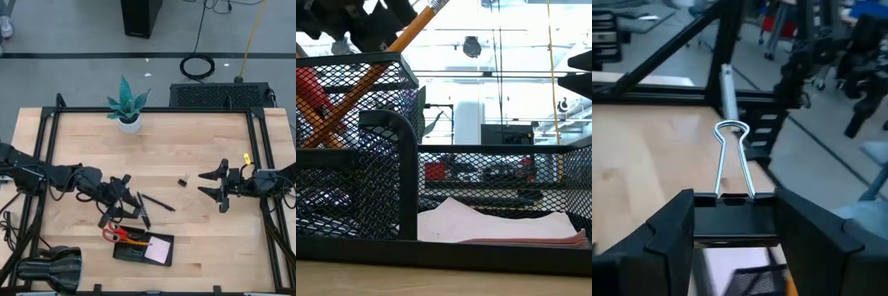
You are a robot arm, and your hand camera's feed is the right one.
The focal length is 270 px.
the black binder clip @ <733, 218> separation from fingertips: 1.2 centimetres
